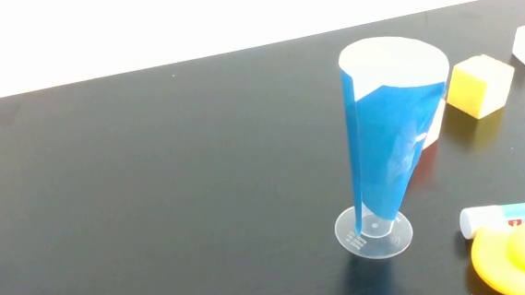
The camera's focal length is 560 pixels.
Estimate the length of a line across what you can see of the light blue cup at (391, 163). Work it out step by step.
Physical size ≈ 13.6 cm
Edge pixels: (389, 256), (394, 36)
Size in pixels = √((394 − 389)² + (256 − 36)²) = 220 px
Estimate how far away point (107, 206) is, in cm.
41.2
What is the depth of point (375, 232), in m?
0.37
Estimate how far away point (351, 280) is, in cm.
34.8
